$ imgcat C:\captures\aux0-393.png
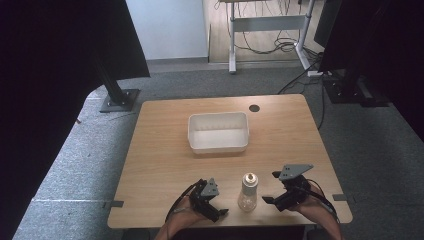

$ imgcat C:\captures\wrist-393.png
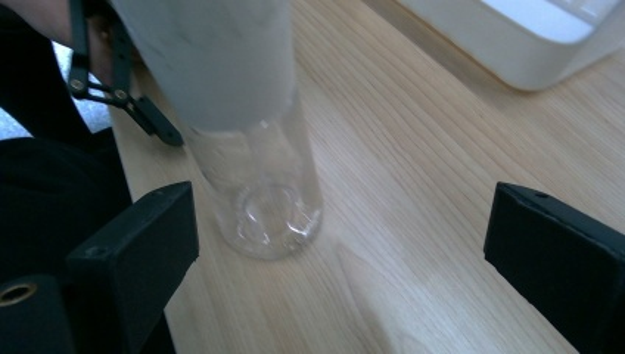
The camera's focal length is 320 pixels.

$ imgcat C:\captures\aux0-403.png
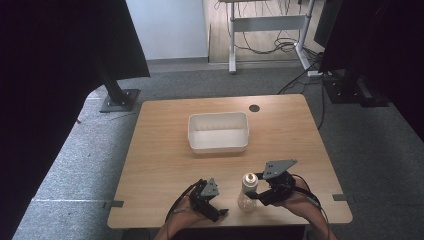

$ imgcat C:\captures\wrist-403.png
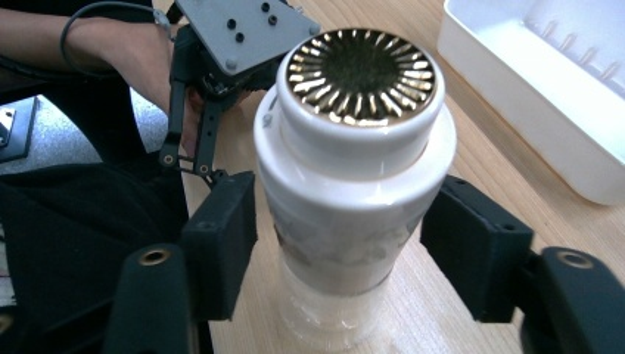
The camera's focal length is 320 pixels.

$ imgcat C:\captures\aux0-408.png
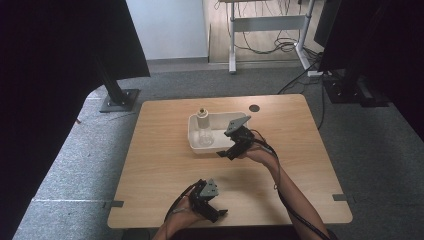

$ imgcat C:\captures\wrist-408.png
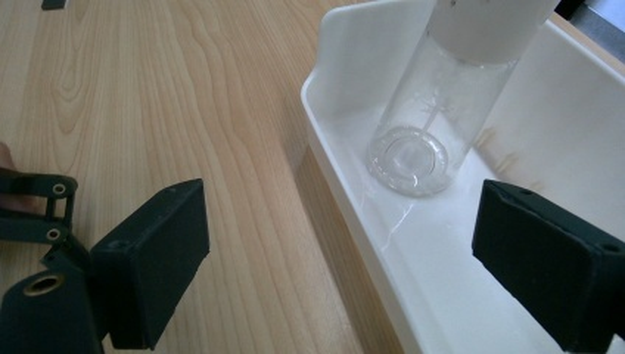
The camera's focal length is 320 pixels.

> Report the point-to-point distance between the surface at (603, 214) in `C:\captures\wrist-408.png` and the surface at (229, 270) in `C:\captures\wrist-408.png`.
218 mm.
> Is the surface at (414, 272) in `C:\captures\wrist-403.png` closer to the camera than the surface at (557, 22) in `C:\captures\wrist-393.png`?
Yes.
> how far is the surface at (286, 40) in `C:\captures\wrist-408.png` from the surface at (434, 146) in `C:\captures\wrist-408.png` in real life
198 mm.
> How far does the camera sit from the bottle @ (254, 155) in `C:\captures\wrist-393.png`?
222 mm.
